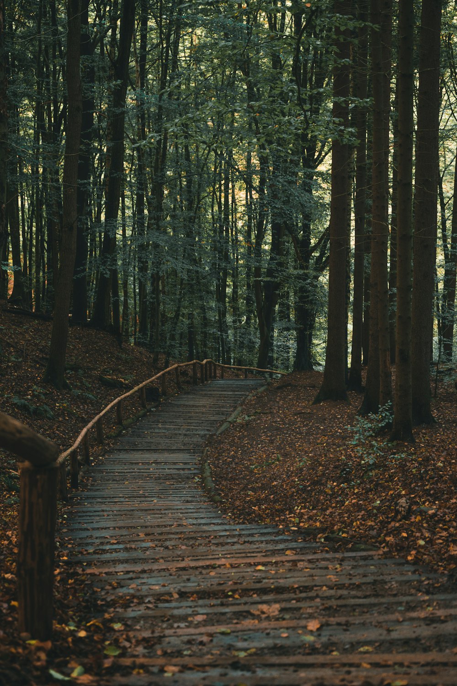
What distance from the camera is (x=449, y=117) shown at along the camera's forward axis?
73.7 feet

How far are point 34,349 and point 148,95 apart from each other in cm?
812

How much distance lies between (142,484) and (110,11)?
16932 millimetres

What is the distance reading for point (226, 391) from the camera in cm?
1944

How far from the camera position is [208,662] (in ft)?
10.4

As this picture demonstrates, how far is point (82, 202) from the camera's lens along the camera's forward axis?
1859 cm

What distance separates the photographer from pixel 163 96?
18047 mm

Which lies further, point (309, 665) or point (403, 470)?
point (403, 470)

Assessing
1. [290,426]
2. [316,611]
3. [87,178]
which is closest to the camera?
[316,611]

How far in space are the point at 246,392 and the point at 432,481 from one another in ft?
41.8

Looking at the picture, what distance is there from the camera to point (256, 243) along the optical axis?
22.7 metres

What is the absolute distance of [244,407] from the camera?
16.9 meters

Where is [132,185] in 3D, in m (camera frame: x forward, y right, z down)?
(18.61, -3.21, -5.24)

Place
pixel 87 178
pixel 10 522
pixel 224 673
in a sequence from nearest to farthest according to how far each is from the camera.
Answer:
pixel 224 673 < pixel 10 522 < pixel 87 178

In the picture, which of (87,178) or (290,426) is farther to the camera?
(87,178)

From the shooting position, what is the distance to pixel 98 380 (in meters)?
16.0

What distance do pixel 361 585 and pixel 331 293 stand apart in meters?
10.3

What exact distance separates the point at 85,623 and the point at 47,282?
70.5 ft

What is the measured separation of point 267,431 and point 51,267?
1275cm

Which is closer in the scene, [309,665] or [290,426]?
[309,665]

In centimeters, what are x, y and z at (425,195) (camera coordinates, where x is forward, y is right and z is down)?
(1018, 359, -268)

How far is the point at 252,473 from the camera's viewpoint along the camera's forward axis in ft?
34.1

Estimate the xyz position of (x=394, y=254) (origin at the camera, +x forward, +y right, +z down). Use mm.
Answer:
(19391, 5758, -3058)
